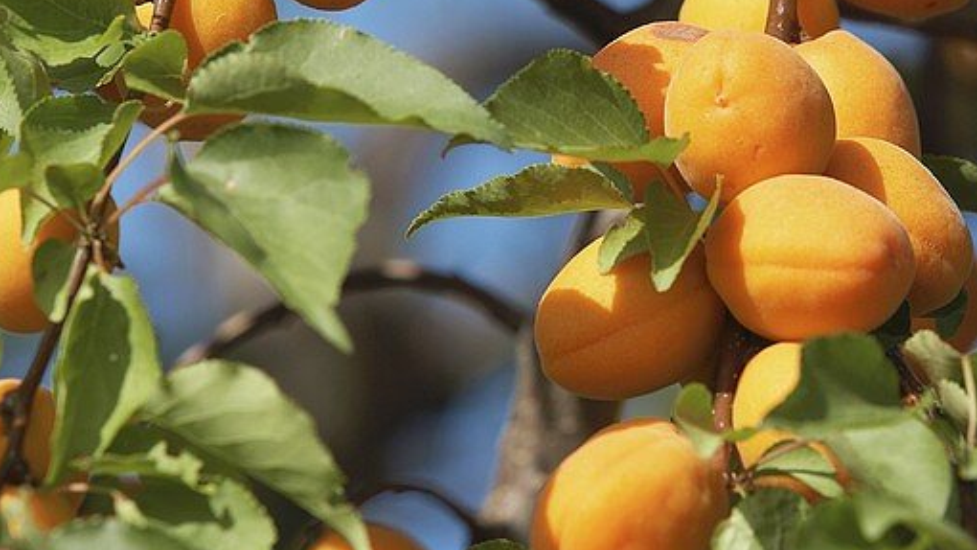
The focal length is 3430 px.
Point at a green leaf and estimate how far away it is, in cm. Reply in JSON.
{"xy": [336, 83], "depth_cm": 64.3}
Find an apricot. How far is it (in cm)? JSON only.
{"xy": [807, 257], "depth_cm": 69.0}
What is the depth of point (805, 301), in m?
0.693
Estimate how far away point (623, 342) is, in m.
0.715
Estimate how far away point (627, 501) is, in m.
0.666
